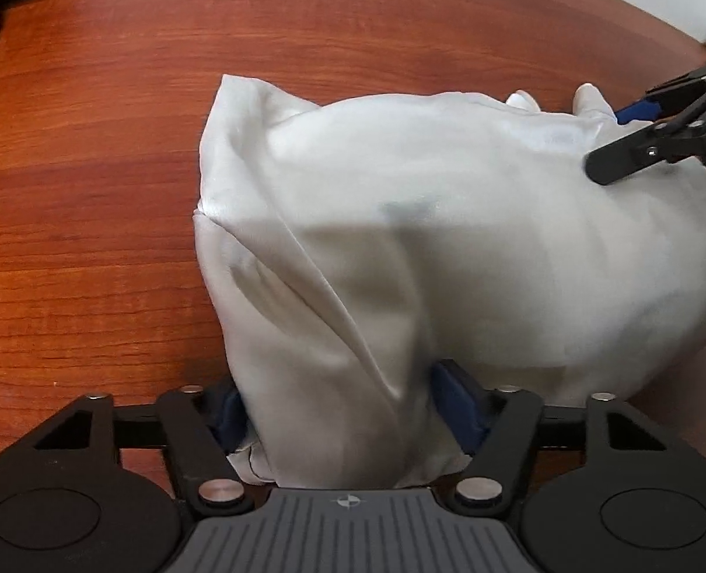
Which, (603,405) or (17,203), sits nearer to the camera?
(603,405)

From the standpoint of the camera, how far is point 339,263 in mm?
131

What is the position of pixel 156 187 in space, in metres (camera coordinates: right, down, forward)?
(-0.095, -0.047, 0.192)

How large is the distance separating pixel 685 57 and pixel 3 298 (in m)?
0.802

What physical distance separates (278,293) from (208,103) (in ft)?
0.510

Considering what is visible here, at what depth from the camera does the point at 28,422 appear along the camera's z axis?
0.454 feet

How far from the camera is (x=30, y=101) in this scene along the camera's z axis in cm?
19.7

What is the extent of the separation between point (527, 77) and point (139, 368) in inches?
12.63

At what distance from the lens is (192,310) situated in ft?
0.570

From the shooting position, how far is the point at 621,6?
0.453 metres

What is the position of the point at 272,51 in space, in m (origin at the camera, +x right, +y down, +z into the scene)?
(-0.051, -0.147, 0.245)

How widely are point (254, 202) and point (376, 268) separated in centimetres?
4.2

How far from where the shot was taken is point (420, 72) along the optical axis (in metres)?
0.263

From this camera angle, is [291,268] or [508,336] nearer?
[291,268]

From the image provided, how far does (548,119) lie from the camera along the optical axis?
0.180 meters

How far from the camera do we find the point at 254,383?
0.105m

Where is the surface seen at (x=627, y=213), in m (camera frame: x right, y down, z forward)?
(0.118, -0.030, 0.161)

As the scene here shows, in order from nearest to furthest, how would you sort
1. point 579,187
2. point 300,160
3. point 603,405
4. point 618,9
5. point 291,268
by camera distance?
point 603,405 < point 291,268 < point 300,160 < point 579,187 < point 618,9

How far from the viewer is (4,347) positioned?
0.147 m

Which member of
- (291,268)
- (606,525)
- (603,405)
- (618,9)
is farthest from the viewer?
(618,9)

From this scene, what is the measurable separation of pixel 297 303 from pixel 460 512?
73 mm

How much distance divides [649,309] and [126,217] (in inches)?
9.13

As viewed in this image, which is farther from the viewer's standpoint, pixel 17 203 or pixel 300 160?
pixel 17 203
